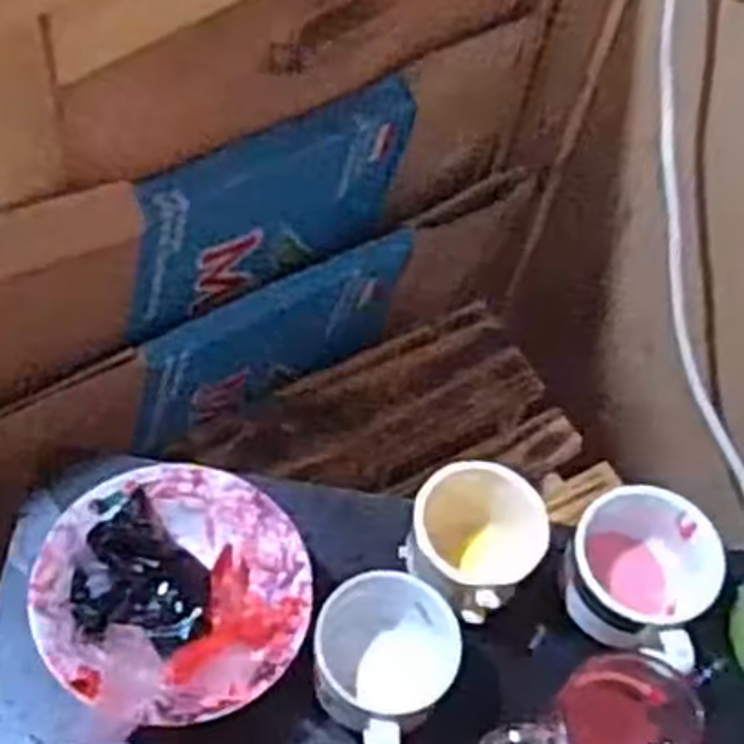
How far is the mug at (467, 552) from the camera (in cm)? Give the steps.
Edge pixels: (525, 477), (428, 584)
Physical size: about 8.8 cm
Size in pixels = sqrt((525 - 428)^2 + (584 - 477)^2) = 144 px
Focal length: about 1150 px
Depth = focal length * physical size / size in pixels = 1150 * 8.8 / 144 = 70.3 cm
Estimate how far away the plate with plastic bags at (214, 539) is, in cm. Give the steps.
Edge pixels: (26, 595), (313, 595)
Physical size: about 16.7 cm
Size in pixels = 313 - 26 = 287 px
Depth = focal length * physical size / size in pixels = 1150 * 16.7 / 287 = 66.9 cm
